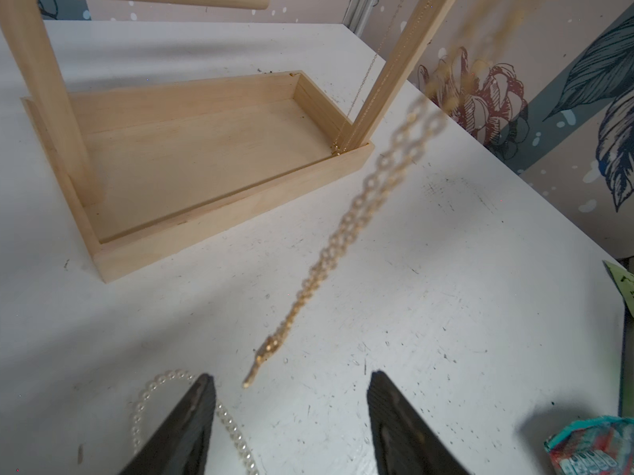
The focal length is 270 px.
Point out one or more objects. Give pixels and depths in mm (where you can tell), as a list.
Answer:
- pearl necklace (155,382)
- thinner chain (364,80)
- wooden stand (226,214): 219 mm
- table (426,313): 279 mm

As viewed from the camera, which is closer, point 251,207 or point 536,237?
point 251,207

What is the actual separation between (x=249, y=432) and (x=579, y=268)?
51.4 cm

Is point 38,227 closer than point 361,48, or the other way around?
point 38,227

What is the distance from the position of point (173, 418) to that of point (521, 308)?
38.8cm

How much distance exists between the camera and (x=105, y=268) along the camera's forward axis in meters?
0.17

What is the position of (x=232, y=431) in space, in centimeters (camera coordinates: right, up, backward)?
(-5.4, -11.4, -16.6)

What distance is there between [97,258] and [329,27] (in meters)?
0.65

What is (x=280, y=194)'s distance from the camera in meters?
0.26

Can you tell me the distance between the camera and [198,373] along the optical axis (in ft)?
0.57

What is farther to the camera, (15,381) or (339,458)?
(339,458)

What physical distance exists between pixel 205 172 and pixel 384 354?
0.23m

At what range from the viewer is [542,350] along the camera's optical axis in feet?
1.03

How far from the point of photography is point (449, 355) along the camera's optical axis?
0.26m

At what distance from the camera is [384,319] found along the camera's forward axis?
0.26m

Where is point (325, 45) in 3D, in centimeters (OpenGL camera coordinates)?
(1.4, 36.0, -53.2)

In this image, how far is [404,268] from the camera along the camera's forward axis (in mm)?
299

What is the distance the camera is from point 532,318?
1.106ft
